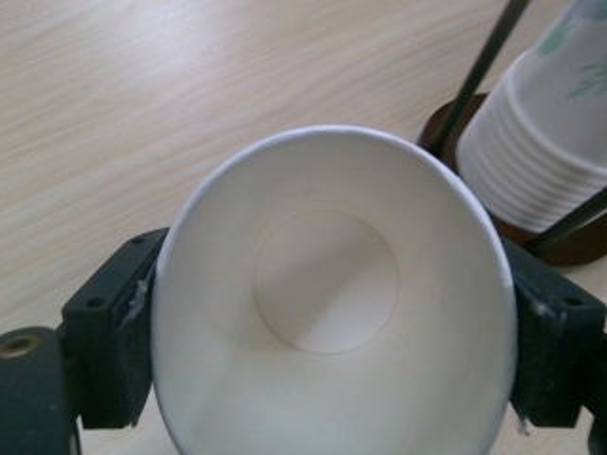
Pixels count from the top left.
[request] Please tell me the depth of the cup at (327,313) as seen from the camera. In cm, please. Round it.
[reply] 12
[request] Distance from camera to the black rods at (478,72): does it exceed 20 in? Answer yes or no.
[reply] No.
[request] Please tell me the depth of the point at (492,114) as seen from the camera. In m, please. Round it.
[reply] 0.18
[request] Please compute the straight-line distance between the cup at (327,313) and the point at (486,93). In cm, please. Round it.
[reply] 19
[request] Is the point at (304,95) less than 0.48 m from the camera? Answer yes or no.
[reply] Yes.
